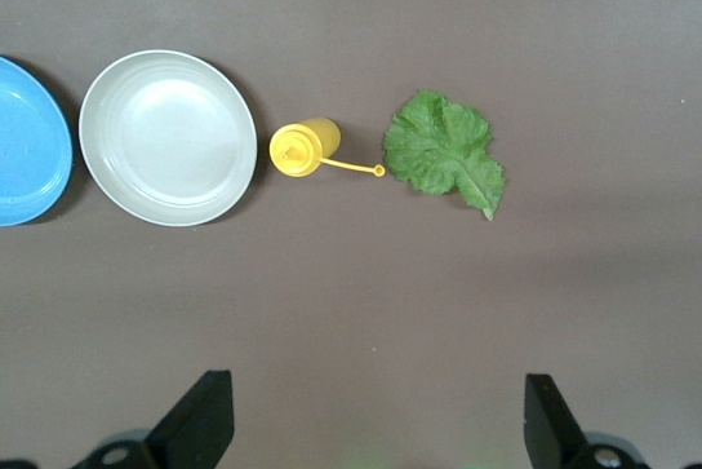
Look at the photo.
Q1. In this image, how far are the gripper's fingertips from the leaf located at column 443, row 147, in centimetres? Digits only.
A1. 43.5

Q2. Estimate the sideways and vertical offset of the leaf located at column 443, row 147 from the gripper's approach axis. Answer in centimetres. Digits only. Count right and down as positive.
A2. (4.6, -7.5)

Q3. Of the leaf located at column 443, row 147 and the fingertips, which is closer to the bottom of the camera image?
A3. the fingertips

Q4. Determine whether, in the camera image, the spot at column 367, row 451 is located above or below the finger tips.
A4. below

